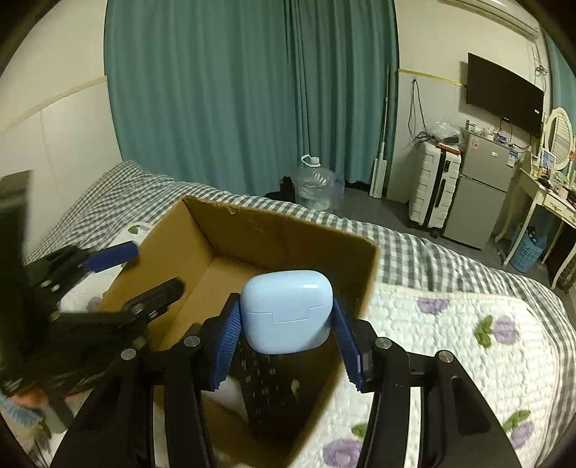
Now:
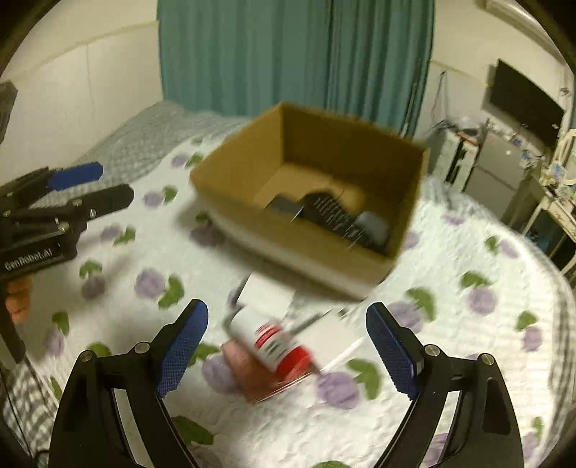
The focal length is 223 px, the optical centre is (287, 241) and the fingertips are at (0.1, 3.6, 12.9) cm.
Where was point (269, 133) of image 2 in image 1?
[181, 232]
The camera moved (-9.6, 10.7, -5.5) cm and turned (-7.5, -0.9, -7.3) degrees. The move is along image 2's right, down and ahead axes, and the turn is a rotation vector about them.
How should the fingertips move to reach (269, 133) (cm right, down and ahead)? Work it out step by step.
Same point in image 1: (181, 232)
Lens distortion: too large to triangulate
Depth ~ 29.4 cm
Right of the camera ~ -2.6 cm
Down from the camera ~ -15.7 cm
From the fingertips = (right, down, depth) - fingertips = (-2.6, -15.7, 29.4) - (0.1, 3.6, 12.9) = (-2.7, -19.3, 16.5) cm
Is that point where the fingertips would close? no
